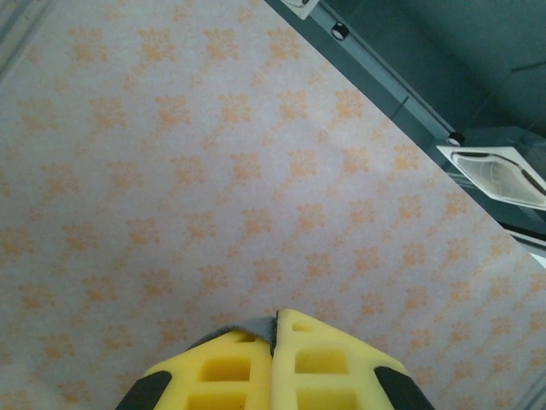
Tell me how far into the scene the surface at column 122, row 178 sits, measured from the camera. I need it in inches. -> The camera is 20.5 inches from the surface at column 122, row 178.
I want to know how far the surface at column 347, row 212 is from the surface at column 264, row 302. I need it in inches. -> ~8.7 inches
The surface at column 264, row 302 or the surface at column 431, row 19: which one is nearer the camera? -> The surface at column 264, row 302 sits closer.
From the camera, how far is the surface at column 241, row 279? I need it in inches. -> Depth: 23.1 inches.
